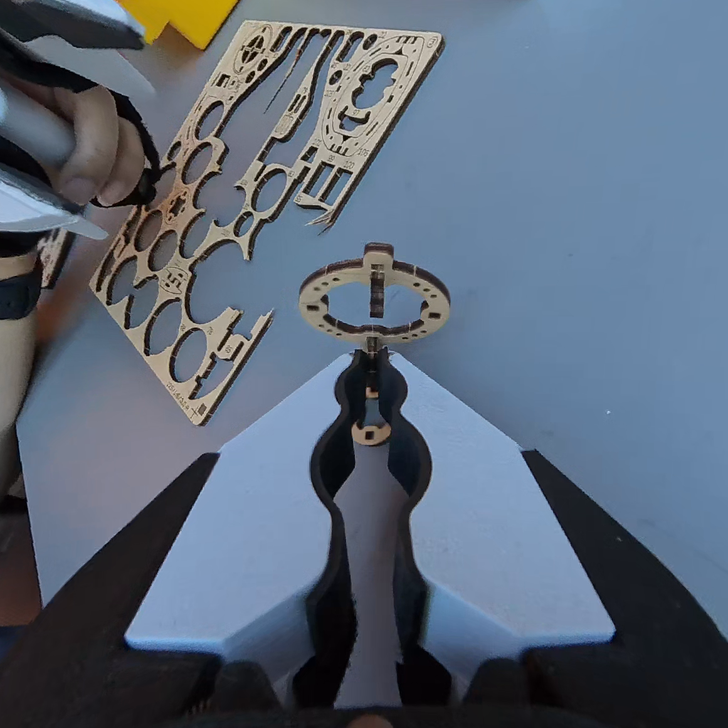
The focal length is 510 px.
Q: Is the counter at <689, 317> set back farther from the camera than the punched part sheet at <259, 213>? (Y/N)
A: N
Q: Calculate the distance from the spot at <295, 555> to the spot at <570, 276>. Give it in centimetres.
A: Estimated: 10.8 cm.
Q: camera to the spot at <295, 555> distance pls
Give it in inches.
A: The spot at <295, 555> sits about 2.9 in away.
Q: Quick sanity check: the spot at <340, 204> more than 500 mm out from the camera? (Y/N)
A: N
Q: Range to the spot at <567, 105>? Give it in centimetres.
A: Roughly 16.0 cm.
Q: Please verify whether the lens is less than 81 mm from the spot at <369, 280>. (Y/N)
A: N
